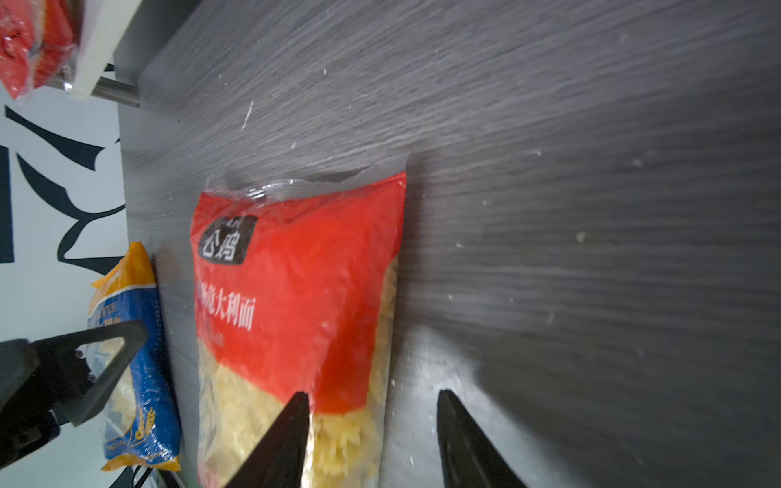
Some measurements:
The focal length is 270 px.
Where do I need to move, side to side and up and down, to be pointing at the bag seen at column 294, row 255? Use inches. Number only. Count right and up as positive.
[-1.2, 1.4]

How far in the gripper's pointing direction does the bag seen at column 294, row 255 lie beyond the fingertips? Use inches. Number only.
1.4

